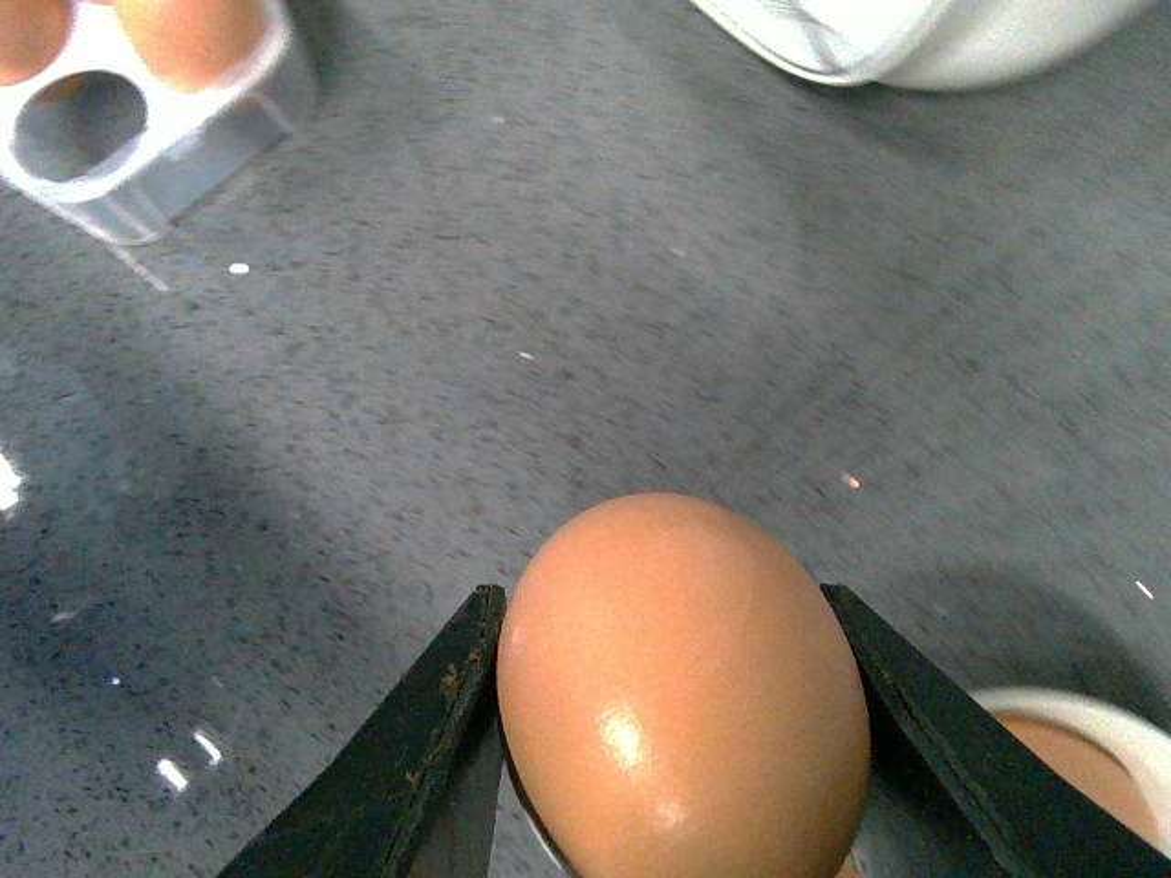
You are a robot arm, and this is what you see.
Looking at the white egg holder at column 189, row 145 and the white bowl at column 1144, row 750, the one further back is the white egg holder.
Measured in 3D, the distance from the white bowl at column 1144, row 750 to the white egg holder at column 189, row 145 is thirty-one centimetres.
